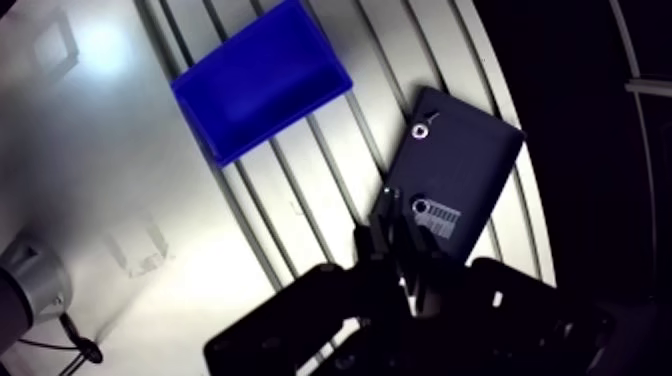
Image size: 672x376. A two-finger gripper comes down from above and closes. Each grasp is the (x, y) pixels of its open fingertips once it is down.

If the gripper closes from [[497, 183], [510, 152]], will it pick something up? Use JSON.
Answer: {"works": false, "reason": "too_narrow"}

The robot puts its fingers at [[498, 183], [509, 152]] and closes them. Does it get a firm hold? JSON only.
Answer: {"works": false, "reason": "too_narrow"}

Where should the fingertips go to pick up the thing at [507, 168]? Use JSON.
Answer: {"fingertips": [[489, 169], [518, 166]]}

